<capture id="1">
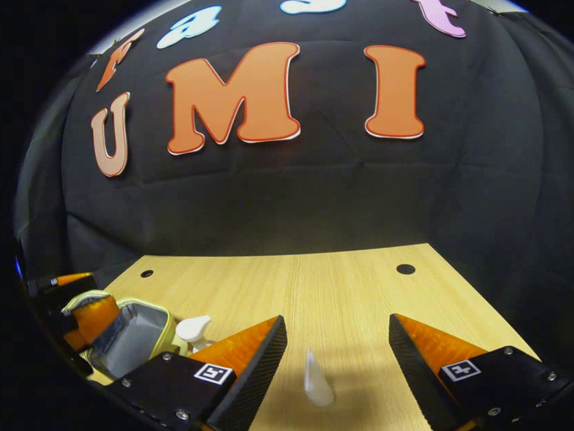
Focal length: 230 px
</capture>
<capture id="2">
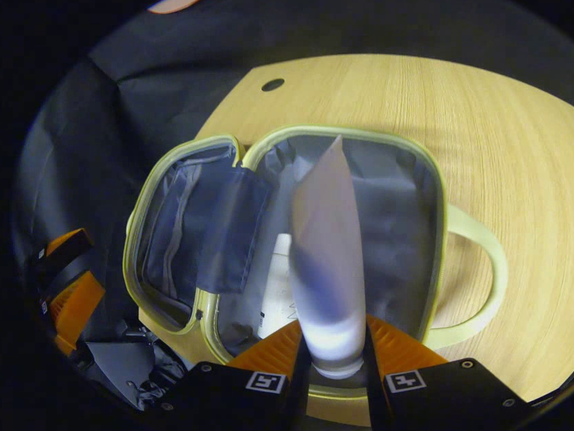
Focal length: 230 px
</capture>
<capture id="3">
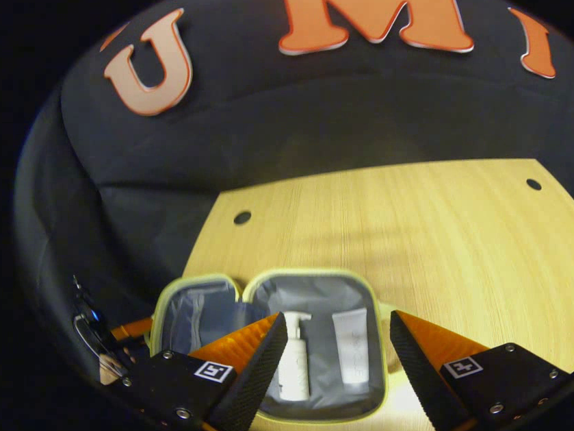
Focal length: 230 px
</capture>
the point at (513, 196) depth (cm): 34
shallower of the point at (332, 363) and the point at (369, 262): point at (332, 363)
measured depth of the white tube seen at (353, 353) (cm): 26
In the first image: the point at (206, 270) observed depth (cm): 66
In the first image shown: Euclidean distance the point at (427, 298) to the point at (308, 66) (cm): 68
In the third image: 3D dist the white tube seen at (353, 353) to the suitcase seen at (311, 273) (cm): 16
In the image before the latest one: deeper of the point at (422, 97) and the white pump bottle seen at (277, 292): point at (422, 97)
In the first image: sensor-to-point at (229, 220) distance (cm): 64
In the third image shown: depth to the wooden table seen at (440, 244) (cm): 36
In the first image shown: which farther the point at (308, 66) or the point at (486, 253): point at (486, 253)
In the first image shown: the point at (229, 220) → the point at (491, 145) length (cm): 84
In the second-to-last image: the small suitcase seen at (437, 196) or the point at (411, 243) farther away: point at (411, 243)
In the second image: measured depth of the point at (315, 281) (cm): 9
